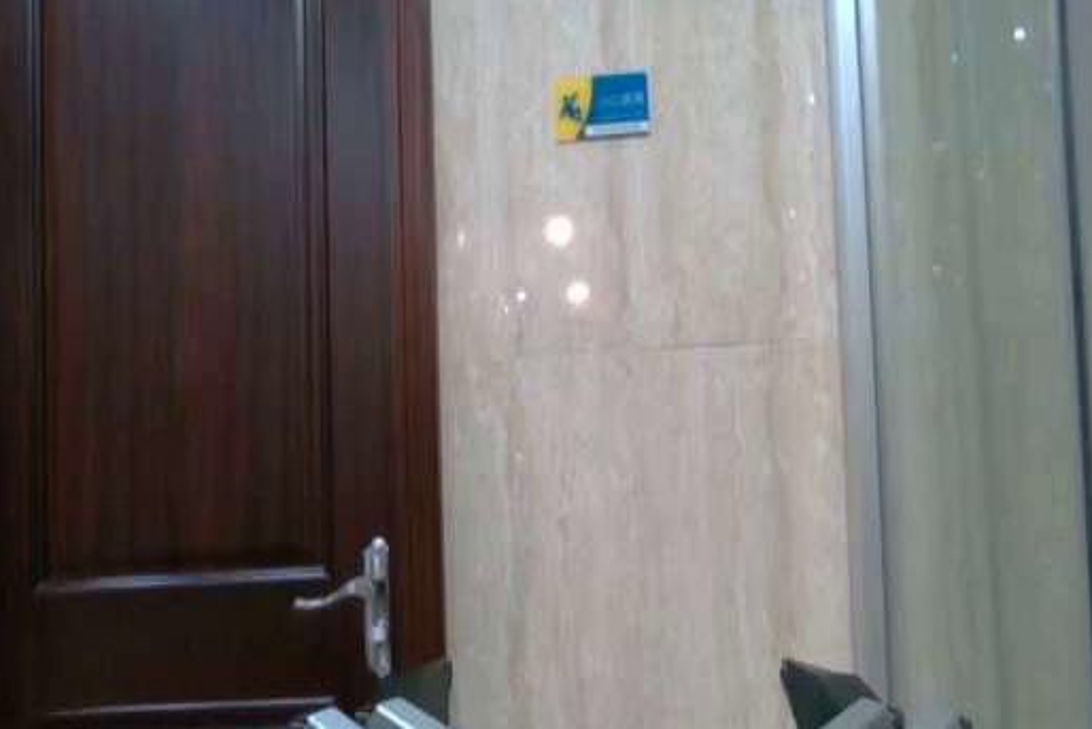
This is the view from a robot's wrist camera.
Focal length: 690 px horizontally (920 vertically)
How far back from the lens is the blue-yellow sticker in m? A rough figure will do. 0.88
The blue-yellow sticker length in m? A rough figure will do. 0.12
